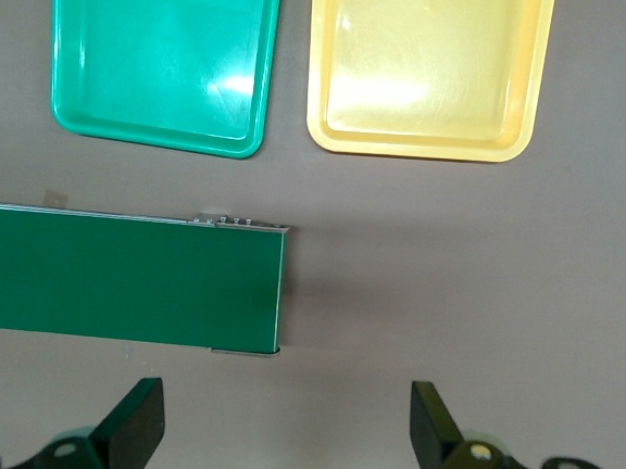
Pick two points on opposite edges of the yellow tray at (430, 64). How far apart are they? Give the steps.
Real span ≈ 26.6 cm
Edges: (310, 59), (542, 70)
Span in the image = √((542 − 310)² + (70 − 59)²) = 232 px
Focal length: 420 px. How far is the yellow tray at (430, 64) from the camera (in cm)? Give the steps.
Depth = focal length × real span / span in the image = 420 × 26.6 / 232 = 48.2 cm
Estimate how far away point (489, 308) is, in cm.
56.3
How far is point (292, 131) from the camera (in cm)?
51.7
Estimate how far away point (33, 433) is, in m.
0.616
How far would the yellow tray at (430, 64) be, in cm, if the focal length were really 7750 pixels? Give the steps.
Depth = focal length × real span / span in the image = 7750 × 26.6 / 232 = 888.6 cm
